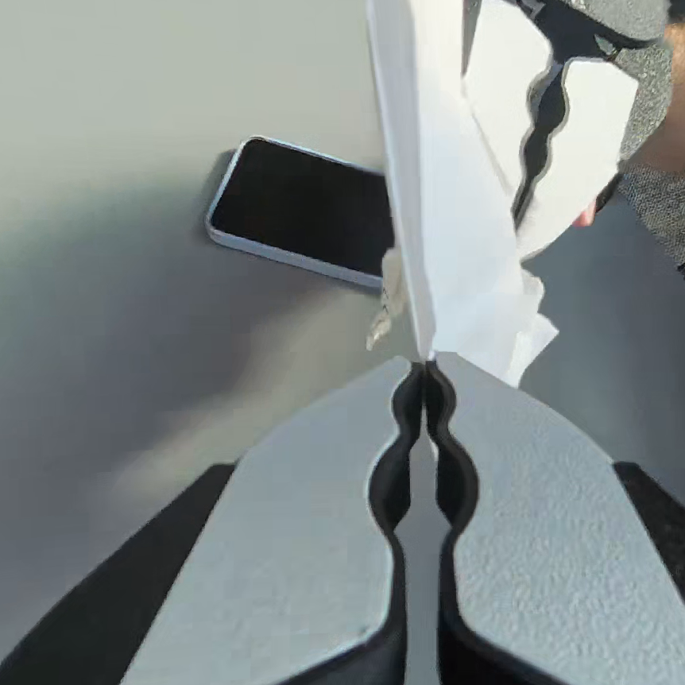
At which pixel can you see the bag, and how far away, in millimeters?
(431, 137), 126 millimeters

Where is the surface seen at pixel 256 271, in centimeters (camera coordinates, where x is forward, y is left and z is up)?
(35.7, 4.1, 3.6)

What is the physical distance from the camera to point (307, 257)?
1.158 feet

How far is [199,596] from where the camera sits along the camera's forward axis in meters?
0.075

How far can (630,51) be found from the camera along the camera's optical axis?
0.755 ft

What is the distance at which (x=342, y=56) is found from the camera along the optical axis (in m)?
0.443

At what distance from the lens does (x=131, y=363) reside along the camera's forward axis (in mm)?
325

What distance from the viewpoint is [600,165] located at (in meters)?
0.204

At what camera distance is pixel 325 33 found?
45.2 centimetres

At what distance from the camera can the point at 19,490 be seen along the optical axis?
29.1cm
